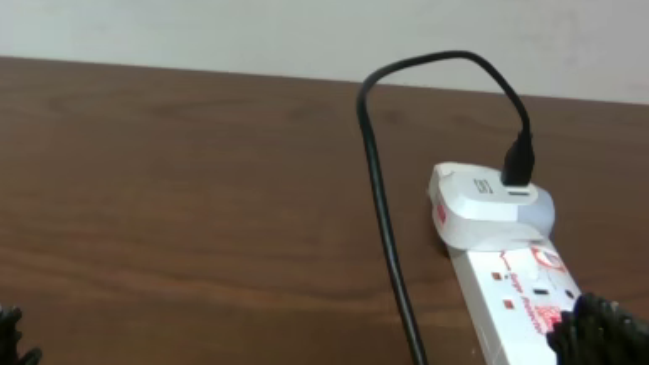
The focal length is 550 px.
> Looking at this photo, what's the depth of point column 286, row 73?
It's about 23.6 inches away.
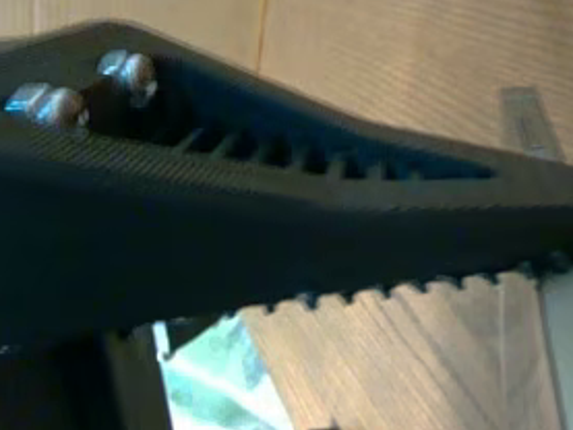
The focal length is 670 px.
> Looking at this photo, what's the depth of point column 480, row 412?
It's about 12.3 inches away.
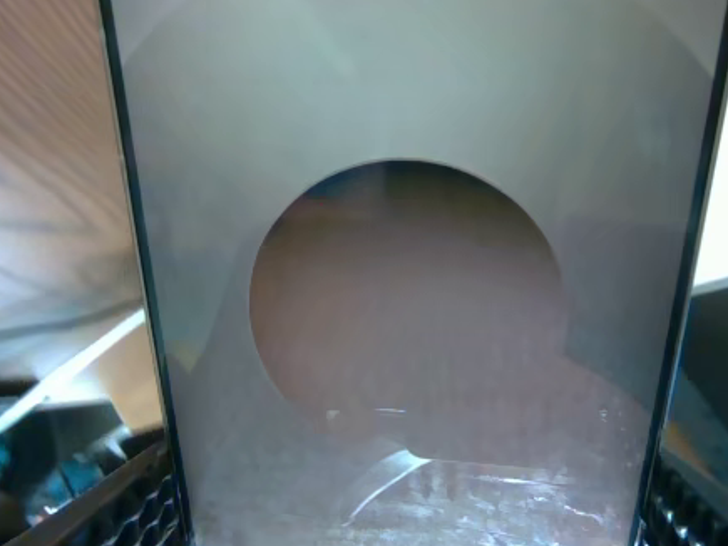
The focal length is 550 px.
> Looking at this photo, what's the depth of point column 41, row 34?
It's about 9.8 inches away.
